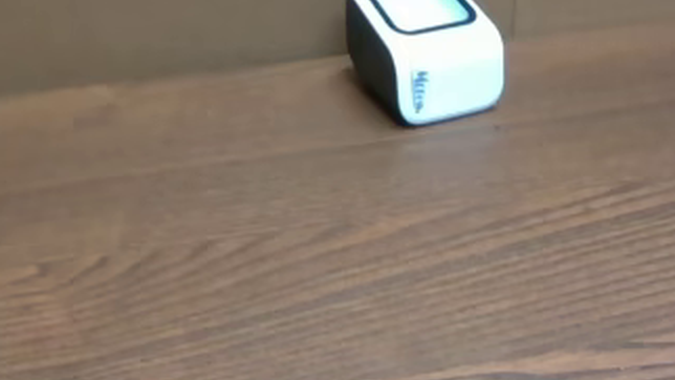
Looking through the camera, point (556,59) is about 0.609 m away.
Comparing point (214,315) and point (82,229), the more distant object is point (82,229).
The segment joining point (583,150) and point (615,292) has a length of 0.146 m.
